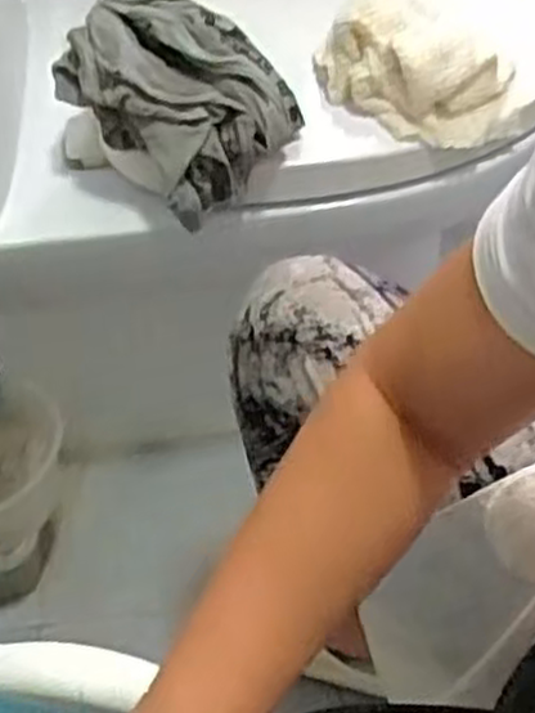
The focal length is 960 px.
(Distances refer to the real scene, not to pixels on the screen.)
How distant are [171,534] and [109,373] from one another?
0.659 feet

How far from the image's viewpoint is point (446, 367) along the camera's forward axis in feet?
1.357

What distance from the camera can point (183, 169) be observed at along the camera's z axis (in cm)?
75.4

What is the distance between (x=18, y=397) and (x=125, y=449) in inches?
5.92

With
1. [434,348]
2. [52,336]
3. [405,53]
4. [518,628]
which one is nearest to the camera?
[434,348]

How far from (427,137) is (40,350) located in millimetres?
456

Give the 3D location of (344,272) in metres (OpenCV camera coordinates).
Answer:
(0.049, -0.054, 0.616)

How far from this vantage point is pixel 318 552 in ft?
1.410

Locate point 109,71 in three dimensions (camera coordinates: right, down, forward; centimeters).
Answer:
(-11.9, -21.6, 73.4)

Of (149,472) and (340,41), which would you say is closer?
(340,41)

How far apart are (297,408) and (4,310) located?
0.446 meters

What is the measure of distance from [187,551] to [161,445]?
12.5 cm

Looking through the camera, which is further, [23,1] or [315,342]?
[23,1]

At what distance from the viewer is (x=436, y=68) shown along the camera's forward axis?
78.0cm

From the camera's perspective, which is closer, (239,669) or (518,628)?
(239,669)

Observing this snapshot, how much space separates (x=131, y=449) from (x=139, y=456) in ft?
0.041

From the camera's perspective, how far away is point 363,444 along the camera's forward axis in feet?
1.425

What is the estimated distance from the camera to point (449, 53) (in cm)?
78.2

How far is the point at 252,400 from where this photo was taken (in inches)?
26.20

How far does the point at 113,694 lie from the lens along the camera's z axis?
20.05 inches

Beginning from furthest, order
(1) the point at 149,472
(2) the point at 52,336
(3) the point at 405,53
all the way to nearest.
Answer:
(1) the point at 149,472
(2) the point at 52,336
(3) the point at 405,53

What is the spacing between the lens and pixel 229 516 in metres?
1.135

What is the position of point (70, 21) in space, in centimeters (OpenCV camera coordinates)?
(-21.0, -35.7, 103.6)
